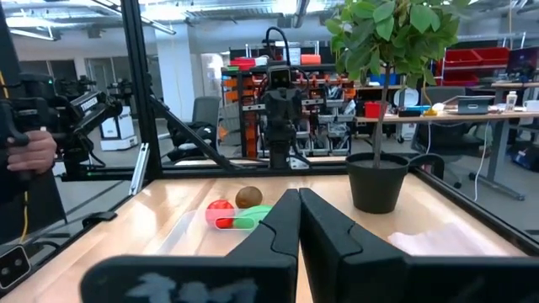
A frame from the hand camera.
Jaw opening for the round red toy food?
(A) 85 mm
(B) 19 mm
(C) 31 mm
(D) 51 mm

D

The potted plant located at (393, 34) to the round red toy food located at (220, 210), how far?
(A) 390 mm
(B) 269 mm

A

